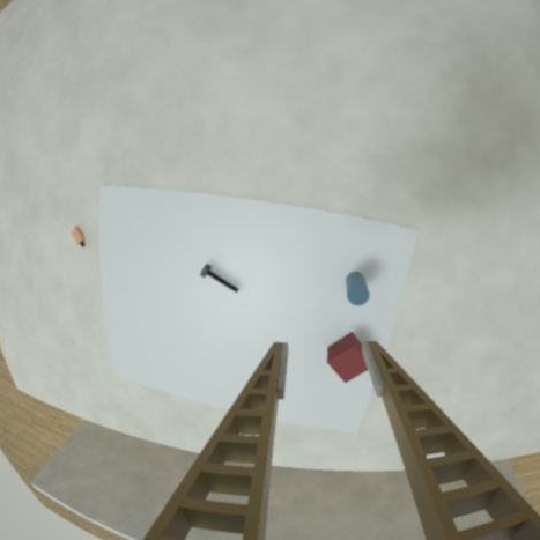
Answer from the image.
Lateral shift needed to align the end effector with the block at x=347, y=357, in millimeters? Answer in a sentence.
The off-center distance of the block at x=347, y=357 from the gripper centerline is 29 millimeters to the right.
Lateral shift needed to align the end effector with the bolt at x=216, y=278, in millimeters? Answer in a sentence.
The off-center distance of the bolt at x=216, y=278 from the gripper centerline is 97 millimeters to the left.
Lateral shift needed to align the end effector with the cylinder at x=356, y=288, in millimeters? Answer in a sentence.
The off-center distance of the cylinder at x=356, y=288 from the gripper centerline is 32 millimeters to the right.
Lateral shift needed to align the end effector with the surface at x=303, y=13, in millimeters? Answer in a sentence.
The off-center distance of the surface at x=303, y=13 from the gripper centerline is 12 millimeters to the left.
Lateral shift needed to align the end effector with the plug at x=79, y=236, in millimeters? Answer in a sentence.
The off-center distance of the plug at x=79, y=236 from the gripper centerline is 285 millimeters to the left.
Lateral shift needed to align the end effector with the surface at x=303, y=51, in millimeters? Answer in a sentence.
The off-center distance of the surface at x=303, y=51 from the gripper centerline is 12 millimeters to the left.
